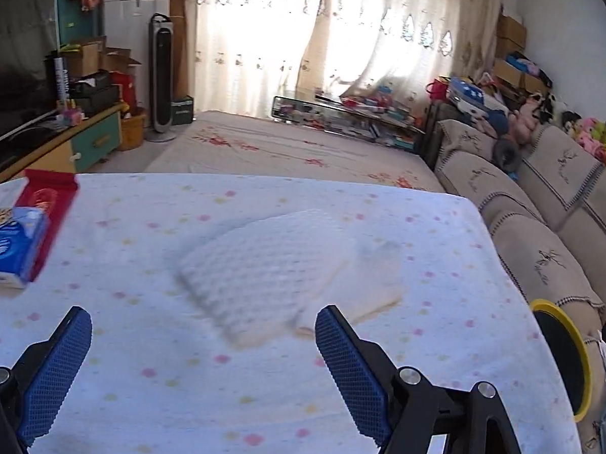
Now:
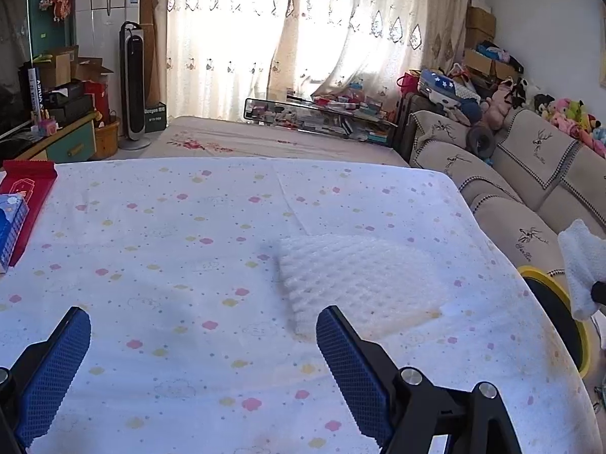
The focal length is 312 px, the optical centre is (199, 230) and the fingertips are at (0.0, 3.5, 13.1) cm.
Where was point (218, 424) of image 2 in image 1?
out of view
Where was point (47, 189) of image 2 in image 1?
[69, 201]
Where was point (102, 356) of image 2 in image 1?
[116, 382]
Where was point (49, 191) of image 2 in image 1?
[70, 204]
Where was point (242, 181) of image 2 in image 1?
[266, 204]
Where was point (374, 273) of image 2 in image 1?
[391, 311]
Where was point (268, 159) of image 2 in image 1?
[293, 180]
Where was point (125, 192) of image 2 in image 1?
[147, 209]
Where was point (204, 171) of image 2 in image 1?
[228, 191]
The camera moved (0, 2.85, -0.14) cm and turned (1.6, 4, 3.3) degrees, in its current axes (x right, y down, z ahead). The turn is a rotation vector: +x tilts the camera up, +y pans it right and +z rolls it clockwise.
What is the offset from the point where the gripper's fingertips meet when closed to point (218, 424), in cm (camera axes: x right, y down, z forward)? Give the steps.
Match in image 1: out of view, so can't triangulate
Depth by eye ≈ 13.8 cm
Right of the camera ≈ 1.0 cm
Down from the camera ≈ 10.0 cm
From the fingertips = (right, down, depth) - fingertips = (1.0, 10.0, 13.8) - (0.0, 3.5, 13.1) = (1.0, 6.5, 0.7) cm
If I closed now, would that point be between the fingertips? no
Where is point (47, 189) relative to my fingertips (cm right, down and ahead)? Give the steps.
Match in image 1: (69, 201)
Lens distortion: too large to triangulate
Depth by eye ≈ 29.0 cm
Right of the camera ≈ -15.5 cm
Down from the camera ≈ -4.2 cm
From the fingertips = (right, down, depth) - fingertips = (-15.5, -4.2, 29.0) - (0.0, 3.5, 13.1) = (-15.5, -7.7, 15.9) cm
If I closed now, would that point be between the fingertips? no
